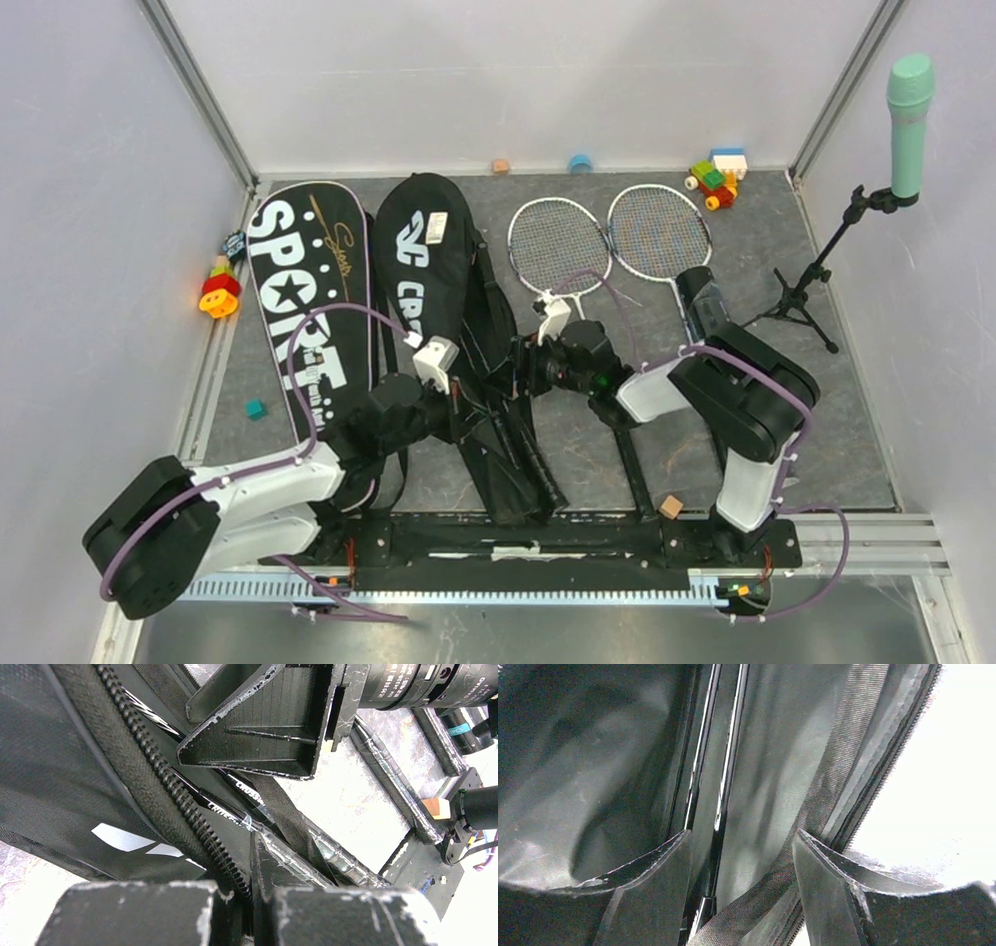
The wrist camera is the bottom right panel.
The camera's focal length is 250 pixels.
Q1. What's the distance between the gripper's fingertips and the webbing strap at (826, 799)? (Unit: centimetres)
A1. Approximately 5.2 cm.

